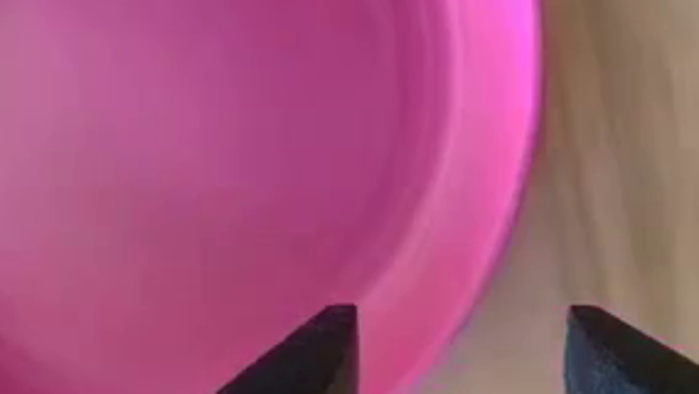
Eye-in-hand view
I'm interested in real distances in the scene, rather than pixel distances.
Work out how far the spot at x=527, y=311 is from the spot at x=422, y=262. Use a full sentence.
The direct distance between the spot at x=527, y=311 and the spot at x=422, y=262 works out to 2.7 centimetres.
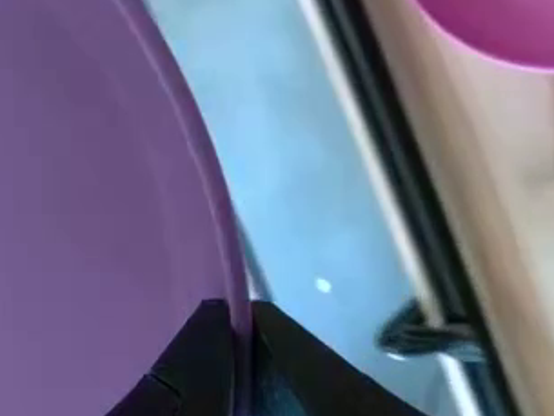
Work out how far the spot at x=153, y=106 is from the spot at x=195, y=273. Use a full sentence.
The direct distance between the spot at x=153, y=106 and the spot at x=195, y=273 works out to 3.4 centimetres.
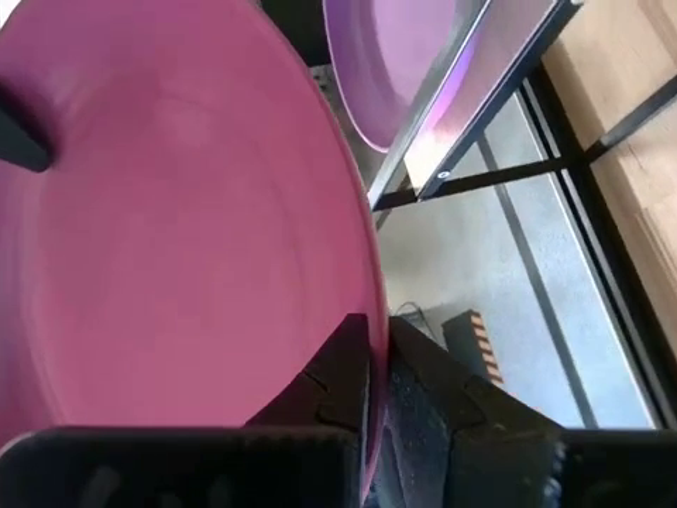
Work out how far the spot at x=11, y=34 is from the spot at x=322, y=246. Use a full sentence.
The direct distance between the spot at x=11, y=34 and the spot at x=322, y=246 works out to 13.1 centimetres.
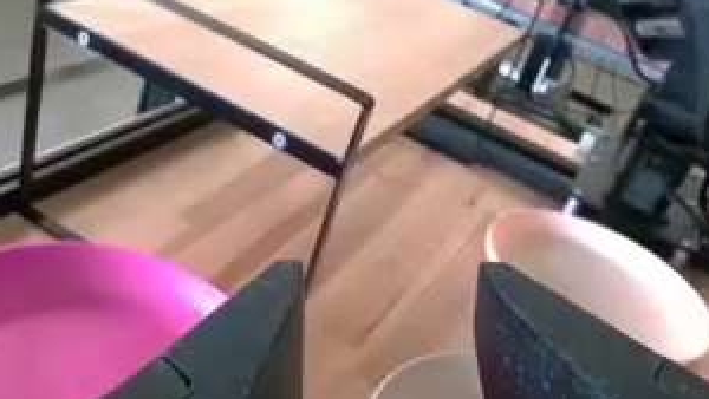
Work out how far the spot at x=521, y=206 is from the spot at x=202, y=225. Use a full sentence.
The direct distance between the spot at x=521, y=206 and the spot at x=202, y=225 works out to 33.3 centimetres.
